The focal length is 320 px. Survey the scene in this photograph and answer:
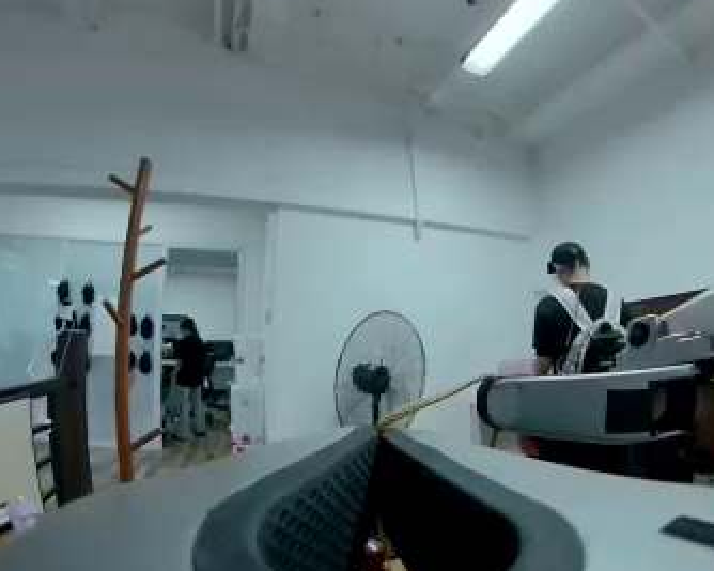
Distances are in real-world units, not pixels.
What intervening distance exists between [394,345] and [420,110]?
205.0 centimetres

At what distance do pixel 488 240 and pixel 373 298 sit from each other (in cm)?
122.8

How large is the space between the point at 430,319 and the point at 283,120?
188.7 centimetres

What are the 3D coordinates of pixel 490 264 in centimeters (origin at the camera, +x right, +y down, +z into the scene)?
(117.2, -18.3, 269.2)

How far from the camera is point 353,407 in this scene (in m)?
1.953

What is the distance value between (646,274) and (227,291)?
15.097 ft

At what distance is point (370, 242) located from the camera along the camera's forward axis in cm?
235.7

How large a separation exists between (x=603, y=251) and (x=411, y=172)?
5.853ft

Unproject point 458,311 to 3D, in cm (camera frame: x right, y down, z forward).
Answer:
(81.9, 21.2, 253.2)

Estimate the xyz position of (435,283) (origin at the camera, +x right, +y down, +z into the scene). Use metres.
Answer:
(0.613, -0.015, 2.490)

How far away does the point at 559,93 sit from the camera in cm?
228.0

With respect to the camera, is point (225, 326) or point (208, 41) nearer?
point (208, 41)

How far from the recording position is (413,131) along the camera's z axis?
2.581 meters

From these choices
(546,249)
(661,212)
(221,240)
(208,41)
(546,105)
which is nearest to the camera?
(661,212)

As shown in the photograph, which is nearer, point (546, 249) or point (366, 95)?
point (366, 95)

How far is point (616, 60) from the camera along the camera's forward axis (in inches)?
69.43

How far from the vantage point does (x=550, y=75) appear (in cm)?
220.6

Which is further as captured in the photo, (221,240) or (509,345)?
(221,240)

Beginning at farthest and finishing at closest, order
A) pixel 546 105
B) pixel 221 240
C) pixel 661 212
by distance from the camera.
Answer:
pixel 221 240 > pixel 546 105 > pixel 661 212

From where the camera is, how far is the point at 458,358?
2486 mm

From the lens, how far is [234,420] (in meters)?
2.695

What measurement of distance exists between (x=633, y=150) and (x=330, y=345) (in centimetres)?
286.2

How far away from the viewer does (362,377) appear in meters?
1.873
